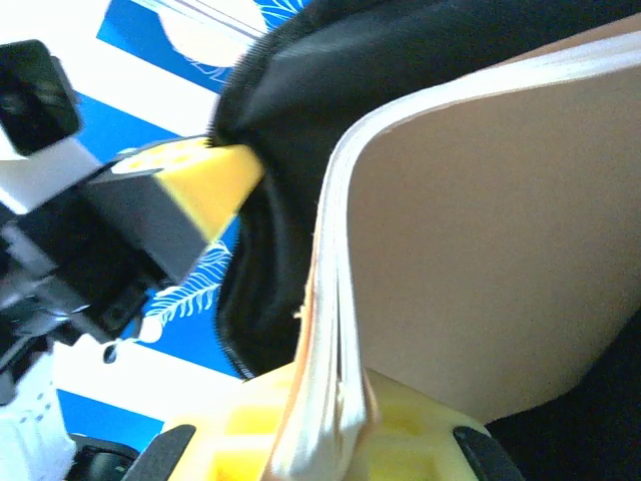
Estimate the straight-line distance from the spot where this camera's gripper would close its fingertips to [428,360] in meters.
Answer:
0.114

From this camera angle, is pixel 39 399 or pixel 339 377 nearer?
pixel 339 377

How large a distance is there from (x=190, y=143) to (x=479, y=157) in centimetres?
12.4

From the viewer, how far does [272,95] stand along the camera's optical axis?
15.2 centimetres

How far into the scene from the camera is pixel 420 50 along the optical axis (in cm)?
13.7

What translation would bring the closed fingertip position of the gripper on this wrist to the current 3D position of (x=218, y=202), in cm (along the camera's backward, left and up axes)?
(-6.7, 4.2, 4.9)

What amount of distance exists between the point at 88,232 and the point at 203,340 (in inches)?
25.47

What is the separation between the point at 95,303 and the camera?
0.173 meters

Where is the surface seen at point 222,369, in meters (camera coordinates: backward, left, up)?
(-0.781, 0.189, -0.260)

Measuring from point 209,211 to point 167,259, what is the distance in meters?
0.033

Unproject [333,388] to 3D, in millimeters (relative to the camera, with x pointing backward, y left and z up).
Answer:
(-70, -3, -27)

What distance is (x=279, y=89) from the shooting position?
15.1 centimetres

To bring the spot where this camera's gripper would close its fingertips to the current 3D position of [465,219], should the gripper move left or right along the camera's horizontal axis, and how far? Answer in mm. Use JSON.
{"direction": "right", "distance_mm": 55}

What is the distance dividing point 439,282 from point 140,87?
2.565 feet

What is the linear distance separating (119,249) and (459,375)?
18.2 centimetres

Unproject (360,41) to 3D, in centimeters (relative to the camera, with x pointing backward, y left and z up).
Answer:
(-14.1, -1.5, 7.1)

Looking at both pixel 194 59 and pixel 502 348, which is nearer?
pixel 502 348

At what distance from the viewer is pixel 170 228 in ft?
0.537

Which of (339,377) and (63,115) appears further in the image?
(63,115)

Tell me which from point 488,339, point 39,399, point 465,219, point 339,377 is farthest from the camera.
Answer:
point 39,399

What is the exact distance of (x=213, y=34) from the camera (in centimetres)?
78.5

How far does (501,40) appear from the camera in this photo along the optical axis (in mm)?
131

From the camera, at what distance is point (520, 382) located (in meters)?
0.225

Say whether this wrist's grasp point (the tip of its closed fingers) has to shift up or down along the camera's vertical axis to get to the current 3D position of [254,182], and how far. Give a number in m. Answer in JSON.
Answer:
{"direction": "up", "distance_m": 0.058}

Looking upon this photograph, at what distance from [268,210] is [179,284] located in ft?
0.176

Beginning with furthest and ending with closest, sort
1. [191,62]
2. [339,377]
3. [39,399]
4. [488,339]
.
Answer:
[191,62]
[39,399]
[488,339]
[339,377]

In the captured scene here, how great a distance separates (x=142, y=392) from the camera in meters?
0.754
